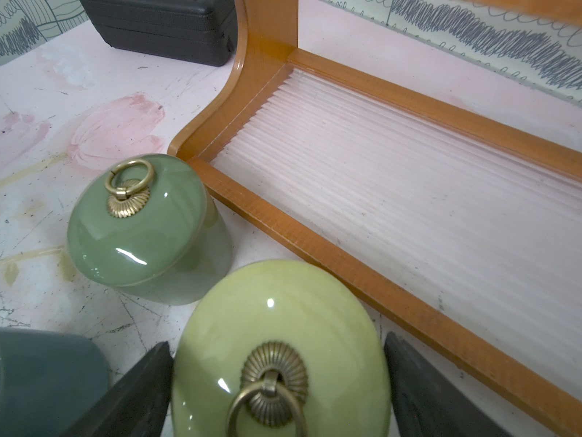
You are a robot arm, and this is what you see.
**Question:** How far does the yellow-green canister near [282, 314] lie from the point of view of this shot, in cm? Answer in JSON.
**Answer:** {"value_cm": 8.9}

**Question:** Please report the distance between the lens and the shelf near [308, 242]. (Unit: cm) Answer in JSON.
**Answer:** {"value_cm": 17.6}

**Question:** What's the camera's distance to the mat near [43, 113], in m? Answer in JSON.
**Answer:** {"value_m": 0.273}

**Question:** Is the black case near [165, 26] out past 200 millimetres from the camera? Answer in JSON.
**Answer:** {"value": true}

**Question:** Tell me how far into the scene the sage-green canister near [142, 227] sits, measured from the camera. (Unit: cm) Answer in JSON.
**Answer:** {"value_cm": 11.5}

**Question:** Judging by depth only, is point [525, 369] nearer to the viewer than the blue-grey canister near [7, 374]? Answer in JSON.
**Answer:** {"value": false}

